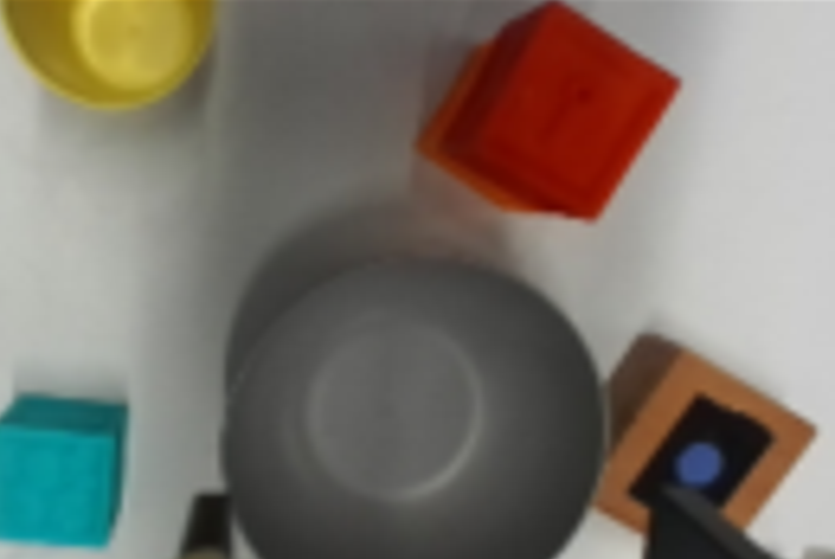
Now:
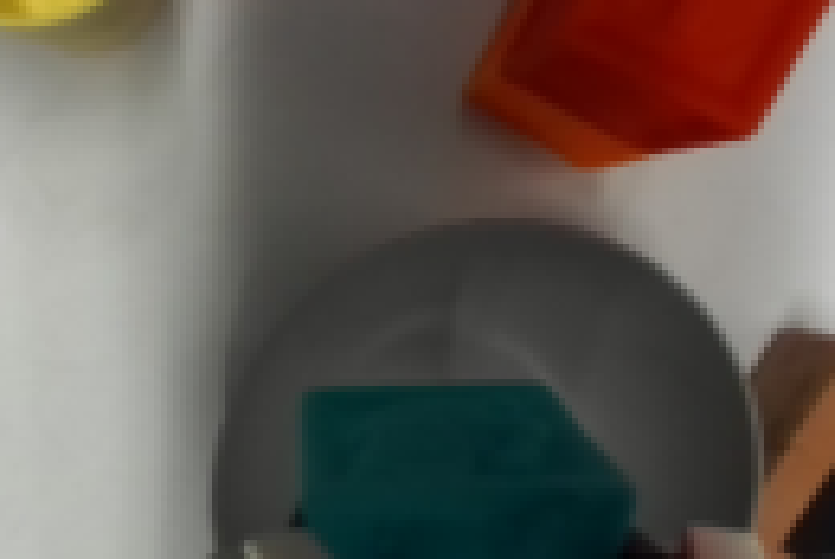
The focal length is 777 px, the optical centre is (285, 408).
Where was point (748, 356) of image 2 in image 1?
[614, 353]
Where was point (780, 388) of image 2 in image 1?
[635, 378]
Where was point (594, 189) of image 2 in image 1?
[505, 228]
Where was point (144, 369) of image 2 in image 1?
[163, 343]
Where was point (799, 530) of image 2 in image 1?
[639, 480]
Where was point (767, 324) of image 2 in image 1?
[631, 330]
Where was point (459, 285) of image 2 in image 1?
[403, 292]
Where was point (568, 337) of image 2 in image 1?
[482, 334]
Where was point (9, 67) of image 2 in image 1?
[70, 108]
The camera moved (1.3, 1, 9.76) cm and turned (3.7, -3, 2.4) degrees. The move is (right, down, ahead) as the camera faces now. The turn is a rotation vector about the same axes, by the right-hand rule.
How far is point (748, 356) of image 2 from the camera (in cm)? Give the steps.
In image 1: (614, 353)
Lens distortion: small
With the camera's turn undone = (614, 353) rotated by (-3.7, 3, -2.4) degrees = (660, 388)
Parallax in x = 660 - 748 = -88 px
Pixels from centre = 660 - 285 = 375 px
Depth = (focal length × move right - pixels from centre × move ahead) / parallax = (777 × 1.3 - 375 × 9.76) / (-88) = (1010.1 - 3660) / (-88) = -2649.9 / (-88) = 30.1 cm
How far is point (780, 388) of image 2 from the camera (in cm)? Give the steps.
In image 1: (635, 378)
Lens distortion: small
With the camera's turn undone = (635, 378) rotated by (-3.7, 3, -2.4) degrees = (684, 412)
Parallax in x = 684 - 780 = -96 px
Pixels from centre = 684 - 285 = 399 px
Depth = (focal length × move right - pixels from centre × move ahead) / parallax = (777 × 1.3 - 399 × 9.76) / (-96) = (1010.1 - 3894.24) / (-96) = -2884.14 / (-96) = 30.0 cm
